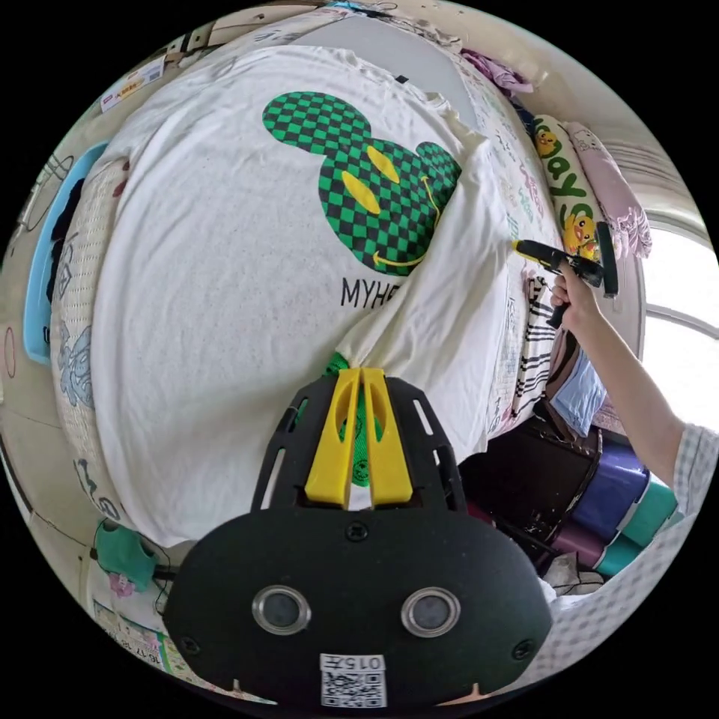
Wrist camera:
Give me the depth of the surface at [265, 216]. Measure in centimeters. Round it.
12 centimeters
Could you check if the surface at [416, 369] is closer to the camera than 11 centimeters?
no
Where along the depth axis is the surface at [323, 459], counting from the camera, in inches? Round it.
3 inches
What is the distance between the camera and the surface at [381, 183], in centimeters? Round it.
16 centimeters
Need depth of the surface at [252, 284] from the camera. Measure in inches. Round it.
5 inches
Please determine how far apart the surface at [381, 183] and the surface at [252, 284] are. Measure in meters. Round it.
0.16 meters
